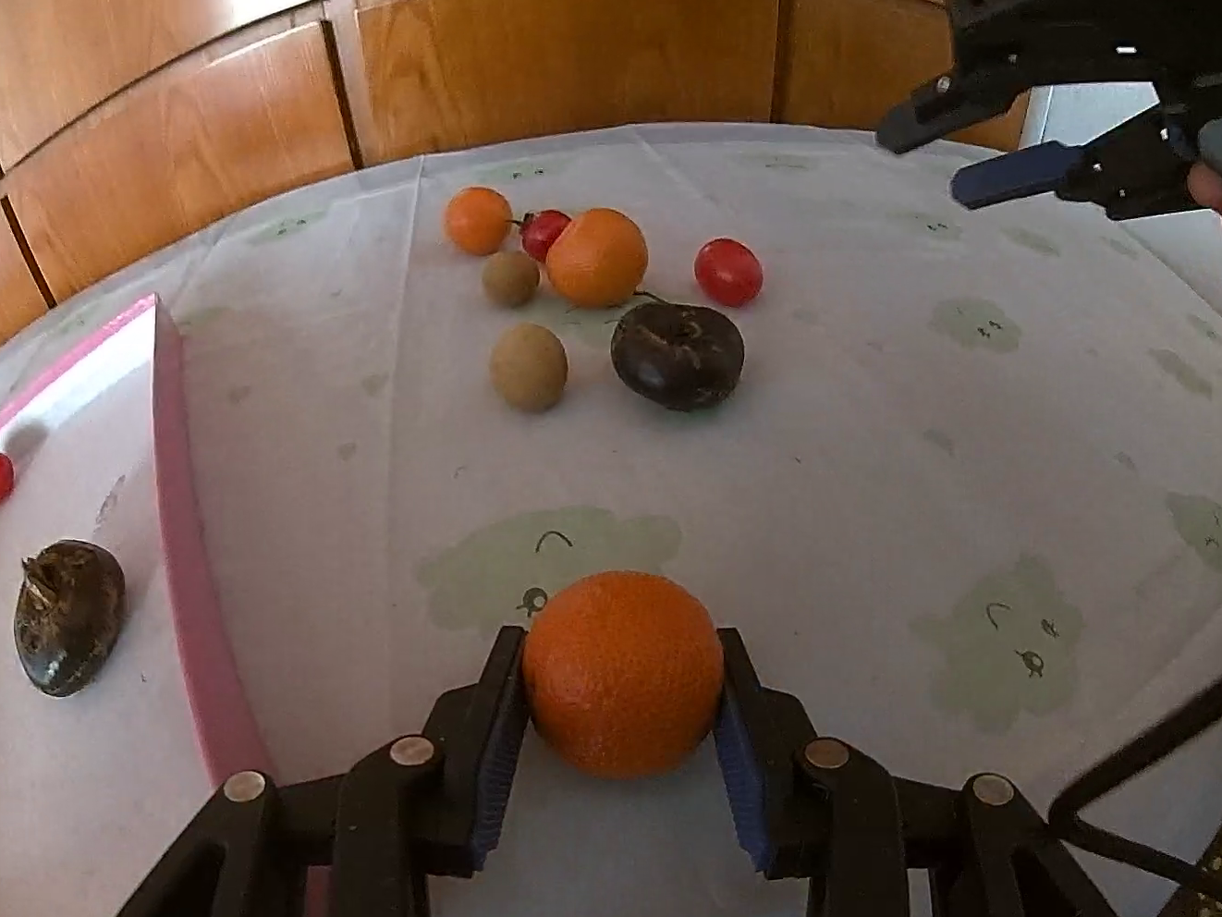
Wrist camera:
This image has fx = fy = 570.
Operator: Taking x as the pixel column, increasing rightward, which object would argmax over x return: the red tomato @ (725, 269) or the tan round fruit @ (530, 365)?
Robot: the red tomato
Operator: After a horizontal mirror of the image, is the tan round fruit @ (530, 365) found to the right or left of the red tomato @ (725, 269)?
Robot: right
